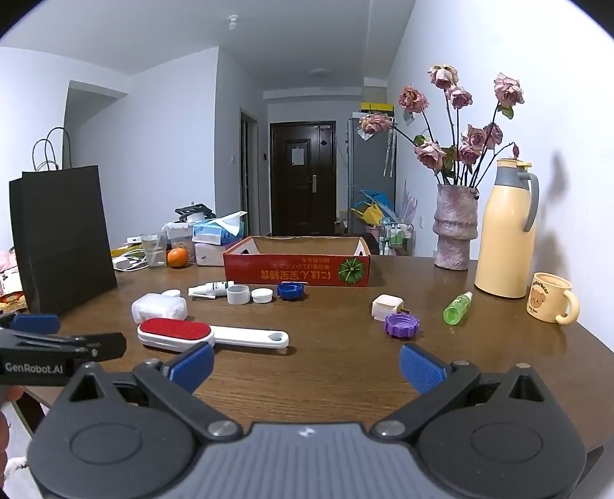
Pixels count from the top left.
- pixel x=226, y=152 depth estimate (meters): 3.09
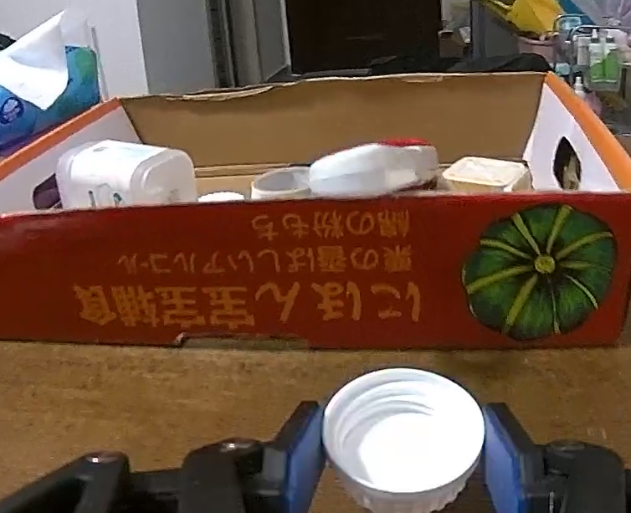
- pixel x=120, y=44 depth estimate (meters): 2.57
